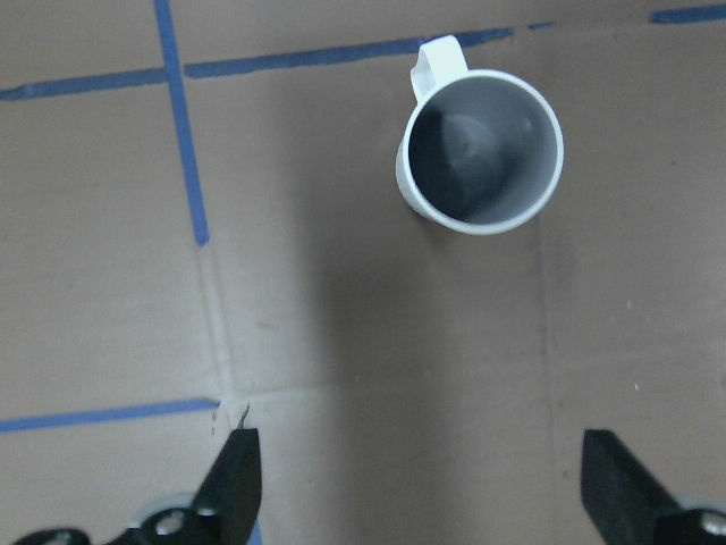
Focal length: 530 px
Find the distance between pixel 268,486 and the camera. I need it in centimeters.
39.7cm.
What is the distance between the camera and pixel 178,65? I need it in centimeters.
34.8cm.
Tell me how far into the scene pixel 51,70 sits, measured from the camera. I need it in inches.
13.6in.
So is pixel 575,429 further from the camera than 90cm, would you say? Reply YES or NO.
NO.
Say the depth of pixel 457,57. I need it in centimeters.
27.1cm.
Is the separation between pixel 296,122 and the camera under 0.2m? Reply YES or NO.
NO.
